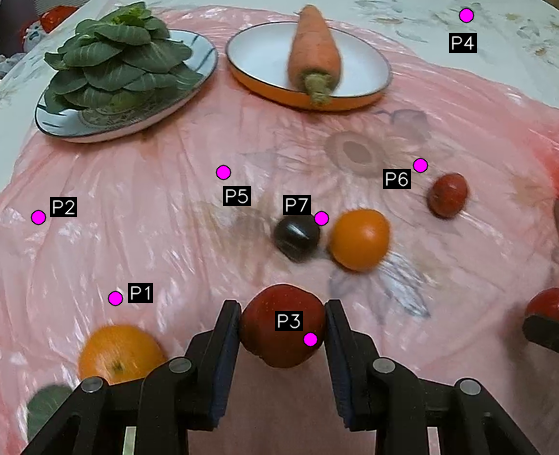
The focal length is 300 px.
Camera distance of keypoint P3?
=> ~4.0 in
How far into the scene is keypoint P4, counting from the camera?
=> ~22.5 in
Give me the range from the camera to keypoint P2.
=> ~6.3 in
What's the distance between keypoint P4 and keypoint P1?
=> ~39.9 in
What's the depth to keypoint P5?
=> ~7.7 in
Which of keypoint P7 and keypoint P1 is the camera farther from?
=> keypoint P7
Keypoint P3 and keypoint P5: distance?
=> ~5.2 in
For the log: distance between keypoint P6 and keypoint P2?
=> ~11.7 in
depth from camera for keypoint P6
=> ~8.8 in
